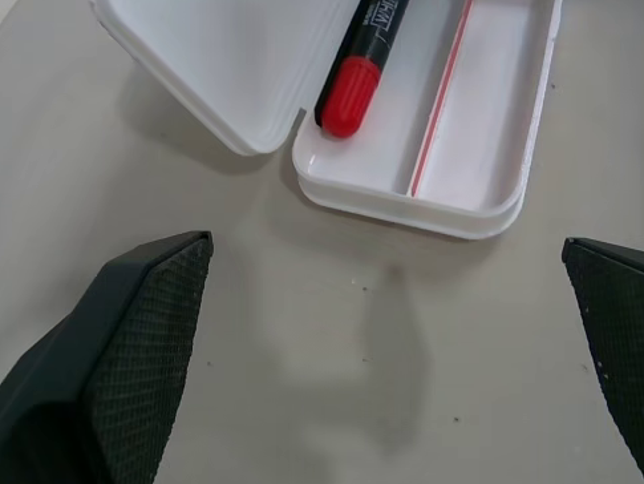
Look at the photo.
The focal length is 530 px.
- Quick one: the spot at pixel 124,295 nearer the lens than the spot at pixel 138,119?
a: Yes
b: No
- a
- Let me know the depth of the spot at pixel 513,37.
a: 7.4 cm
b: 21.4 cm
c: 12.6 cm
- b
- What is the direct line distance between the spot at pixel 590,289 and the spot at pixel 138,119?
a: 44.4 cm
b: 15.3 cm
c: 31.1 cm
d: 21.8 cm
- d
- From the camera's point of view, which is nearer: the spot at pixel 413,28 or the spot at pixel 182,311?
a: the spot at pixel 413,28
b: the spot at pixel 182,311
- b
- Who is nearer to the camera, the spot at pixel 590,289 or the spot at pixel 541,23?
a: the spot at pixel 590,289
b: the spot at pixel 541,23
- a
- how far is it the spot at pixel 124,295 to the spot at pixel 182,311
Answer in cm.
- 1.8 cm
